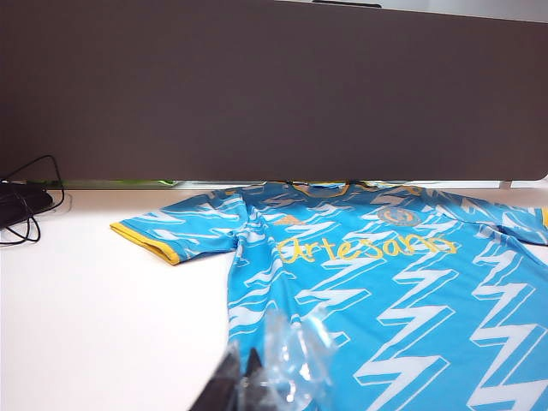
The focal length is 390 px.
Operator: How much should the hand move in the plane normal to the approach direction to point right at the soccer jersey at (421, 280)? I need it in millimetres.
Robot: 186 millimetres right; 245 millimetres down.
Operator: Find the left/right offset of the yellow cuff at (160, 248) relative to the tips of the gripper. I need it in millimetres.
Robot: 154 millimetres left.
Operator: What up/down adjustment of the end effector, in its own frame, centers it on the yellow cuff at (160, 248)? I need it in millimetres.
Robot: 218 millimetres down.
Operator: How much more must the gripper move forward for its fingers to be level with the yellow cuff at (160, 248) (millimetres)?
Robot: 356 millimetres.
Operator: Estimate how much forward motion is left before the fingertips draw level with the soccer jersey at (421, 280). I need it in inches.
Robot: 12.9 inches.
